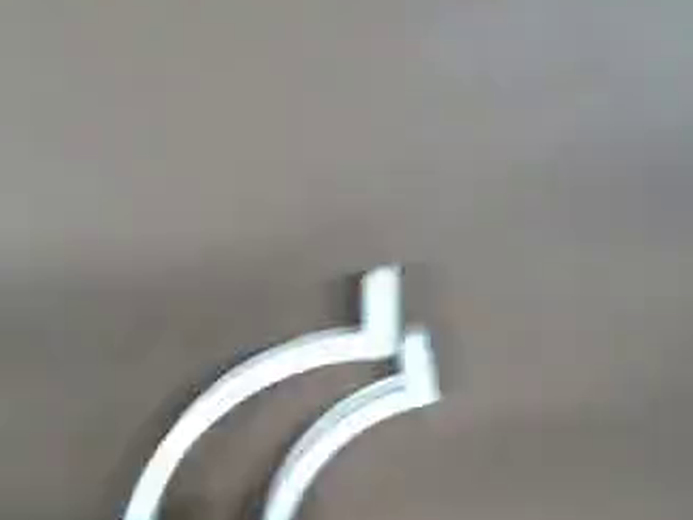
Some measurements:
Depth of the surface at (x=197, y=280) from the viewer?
26.9cm.
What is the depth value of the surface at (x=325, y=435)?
26.0cm.
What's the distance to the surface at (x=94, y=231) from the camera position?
26.6cm.
